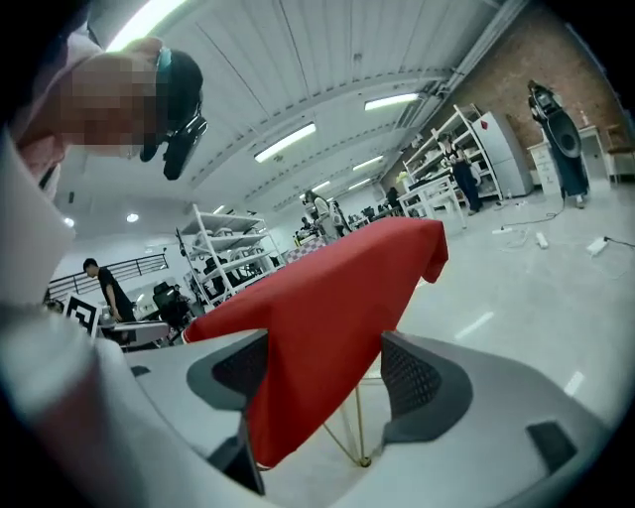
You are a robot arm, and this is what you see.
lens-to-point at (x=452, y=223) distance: 2.16 m
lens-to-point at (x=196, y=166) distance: 1.97 m
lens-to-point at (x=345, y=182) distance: 5.17 m
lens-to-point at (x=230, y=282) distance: 2.74 m
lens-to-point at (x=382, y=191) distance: 5.28 m
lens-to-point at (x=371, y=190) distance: 5.33 m
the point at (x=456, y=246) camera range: 1.35 m
